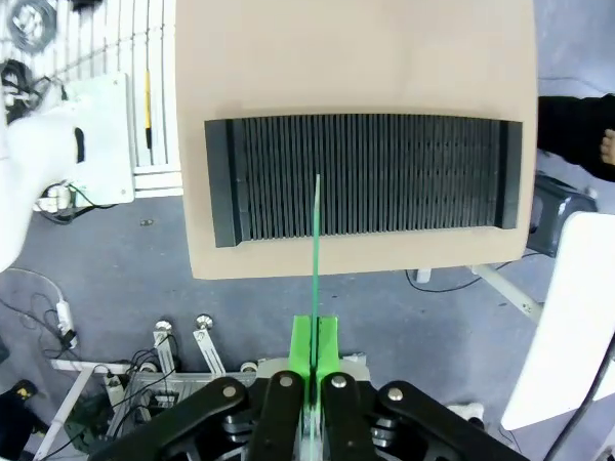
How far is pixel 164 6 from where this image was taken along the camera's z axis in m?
0.556

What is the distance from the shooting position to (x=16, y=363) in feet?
5.110

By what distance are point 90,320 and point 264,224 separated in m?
1.469

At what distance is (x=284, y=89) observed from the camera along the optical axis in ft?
1.653

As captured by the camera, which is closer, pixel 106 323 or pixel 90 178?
pixel 90 178

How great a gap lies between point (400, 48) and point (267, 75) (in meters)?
0.206

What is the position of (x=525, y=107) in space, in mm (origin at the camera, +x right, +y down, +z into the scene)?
(380, -218, 537)

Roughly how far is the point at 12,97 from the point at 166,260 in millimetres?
1022

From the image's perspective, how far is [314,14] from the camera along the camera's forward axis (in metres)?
0.474

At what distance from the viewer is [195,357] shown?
1.622 m

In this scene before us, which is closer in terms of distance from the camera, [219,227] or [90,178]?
[219,227]

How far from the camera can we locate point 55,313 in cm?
150.0

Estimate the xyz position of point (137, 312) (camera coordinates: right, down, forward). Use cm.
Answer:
(-78.1, 37.6, 153.2)

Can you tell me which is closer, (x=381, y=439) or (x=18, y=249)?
(x=381, y=439)

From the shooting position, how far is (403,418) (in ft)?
0.290

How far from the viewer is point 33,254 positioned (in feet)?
4.625

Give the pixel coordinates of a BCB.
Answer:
(316, 239)

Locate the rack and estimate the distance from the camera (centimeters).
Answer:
(363,178), 53.0 centimeters

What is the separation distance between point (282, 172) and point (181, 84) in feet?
0.654
